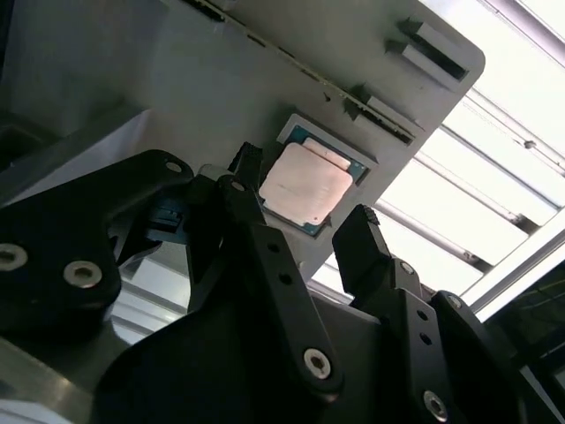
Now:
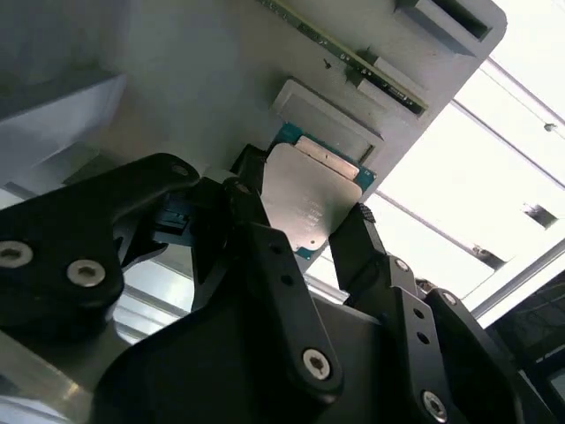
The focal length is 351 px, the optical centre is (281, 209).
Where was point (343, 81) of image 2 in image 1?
[342, 113]
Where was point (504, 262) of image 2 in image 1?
[492, 266]
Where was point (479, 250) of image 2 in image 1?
[469, 255]
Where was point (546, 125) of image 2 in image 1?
[526, 143]
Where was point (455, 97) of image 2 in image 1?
[442, 123]
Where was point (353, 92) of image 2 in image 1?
[350, 124]
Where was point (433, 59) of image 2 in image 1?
[420, 92]
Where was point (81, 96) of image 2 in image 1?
[116, 136]
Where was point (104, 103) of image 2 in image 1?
[132, 137]
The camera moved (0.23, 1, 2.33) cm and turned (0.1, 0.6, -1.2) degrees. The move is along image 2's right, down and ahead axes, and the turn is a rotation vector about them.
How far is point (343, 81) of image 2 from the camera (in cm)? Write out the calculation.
In image 1: (342, 113)
Lens distortion: small
With the camera's turn undone = (342, 113) rotated by (-0.1, -0.6, 1.2) degrees = (340, 115)
Shift in y = 115 − 81 = 34 px
Pixels from centre = 115 − 209 = -94 px
Depth = (focal length × move down − pixels from centre × move ahead) / shift = (351 × 1 − (-94) × 2.33) / 34 = (351 − (-219.02)) / 34 = 570.02 / 34 = 16.8 cm
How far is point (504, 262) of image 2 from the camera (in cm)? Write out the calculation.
In image 1: (492, 266)
Lens distortion: small
With the camera's turn undone = (492, 266) rotated by (-0.1, -0.6, 1.2) degrees = (486, 271)
Shift in x = 486 − 504 = -18 px
Pixels from centre = 486 − 281 = 205 px
Depth = (focal length × move right − pixels from centre × move ahead) / shift = (351 × 0.23 − 205 × 2.33) / (-18) = (80.73 − 477.65) / (-18) = -396.92 / (-18) = 22.1 cm
